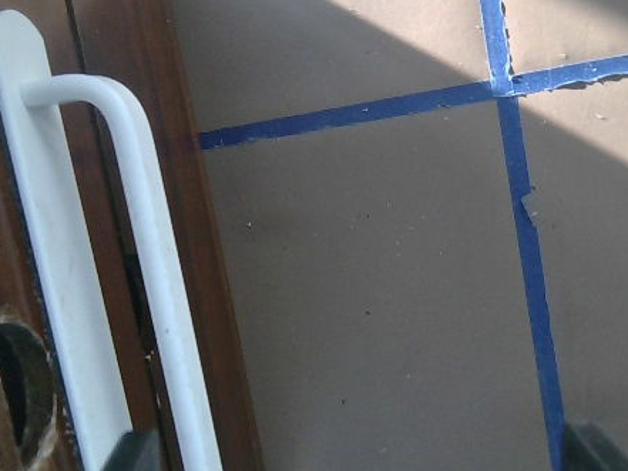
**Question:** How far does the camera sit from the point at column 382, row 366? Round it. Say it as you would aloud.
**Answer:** thirty-six centimetres

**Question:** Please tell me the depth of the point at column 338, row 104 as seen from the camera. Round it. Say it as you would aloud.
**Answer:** thirty-four centimetres

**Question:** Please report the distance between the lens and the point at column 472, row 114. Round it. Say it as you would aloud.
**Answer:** thirty-three centimetres

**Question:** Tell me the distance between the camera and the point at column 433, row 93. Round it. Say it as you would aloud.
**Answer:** thirty-three centimetres

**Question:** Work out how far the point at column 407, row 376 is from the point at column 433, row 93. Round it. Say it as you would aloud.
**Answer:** fifteen centimetres

